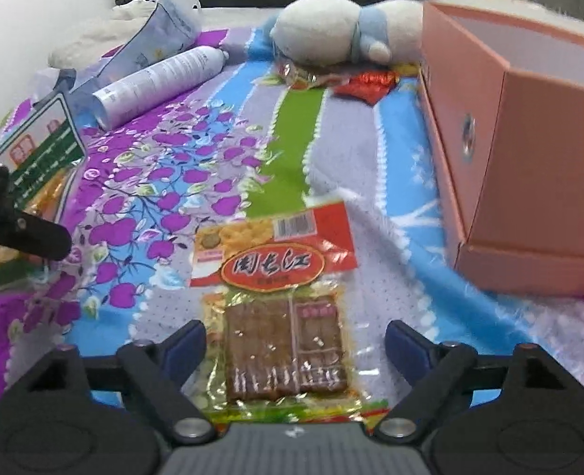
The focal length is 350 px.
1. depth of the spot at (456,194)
About 185 mm
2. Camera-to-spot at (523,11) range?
About 632 mm
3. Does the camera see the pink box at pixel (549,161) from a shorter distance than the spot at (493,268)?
Yes
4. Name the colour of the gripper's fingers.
The gripper's fingers are black.
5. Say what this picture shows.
The picture shows a black gripper facing a snack packet on a colourful patterned cloth, with a box, a plush toy and other items around it.
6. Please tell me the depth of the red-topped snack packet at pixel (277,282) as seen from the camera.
About 189 mm
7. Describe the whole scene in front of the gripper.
A clear snack packet with a red and orange top lies on a patterned cloth in front of a black gripper. A pinkish-brown box stands on the right, and a white cylindrical object lies on the left. A white and blue plush toy and some small colourful packets are towards the back.
